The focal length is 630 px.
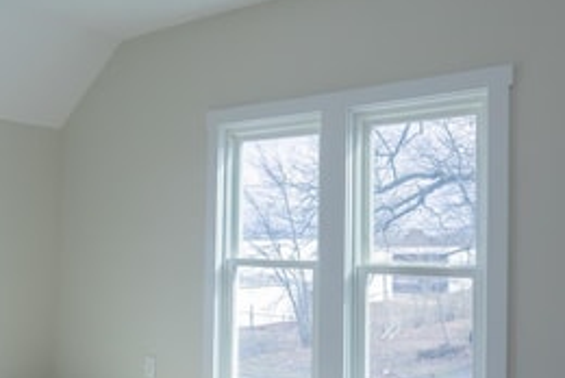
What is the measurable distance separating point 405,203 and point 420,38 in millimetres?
804

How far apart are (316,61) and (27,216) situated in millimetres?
2455

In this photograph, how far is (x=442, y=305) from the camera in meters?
2.96

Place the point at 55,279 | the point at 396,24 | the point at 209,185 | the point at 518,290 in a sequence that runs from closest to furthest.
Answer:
1. the point at 518,290
2. the point at 396,24
3. the point at 209,185
4. the point at 55,279

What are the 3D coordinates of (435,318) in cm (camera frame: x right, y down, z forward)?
(75, 63, 297)

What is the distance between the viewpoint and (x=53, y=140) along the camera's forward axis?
4.77 metres

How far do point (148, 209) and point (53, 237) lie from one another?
1003mm

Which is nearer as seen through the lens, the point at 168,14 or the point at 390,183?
the point at 390,183

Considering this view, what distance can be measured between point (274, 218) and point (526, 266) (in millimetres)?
1506

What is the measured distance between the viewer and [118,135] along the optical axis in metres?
4.43

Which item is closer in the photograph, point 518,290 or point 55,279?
point 518,290

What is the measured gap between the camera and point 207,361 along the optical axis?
12.3 feet

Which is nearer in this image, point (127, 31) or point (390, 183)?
point (390, 183)

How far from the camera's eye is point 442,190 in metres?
3.01

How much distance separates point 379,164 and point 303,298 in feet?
2.83

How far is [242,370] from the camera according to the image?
3713mm

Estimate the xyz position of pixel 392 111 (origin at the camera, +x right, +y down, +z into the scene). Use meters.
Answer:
(0.56, -0.38, 3.19)

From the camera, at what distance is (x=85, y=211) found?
4.59m

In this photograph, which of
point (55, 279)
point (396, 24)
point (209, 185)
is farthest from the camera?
point (55, 279)

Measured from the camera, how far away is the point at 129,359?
4.19 metres

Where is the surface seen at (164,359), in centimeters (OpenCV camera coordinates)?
(-74, 109, 400)

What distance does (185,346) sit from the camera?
3897 mm

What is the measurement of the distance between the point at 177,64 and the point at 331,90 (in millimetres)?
1227
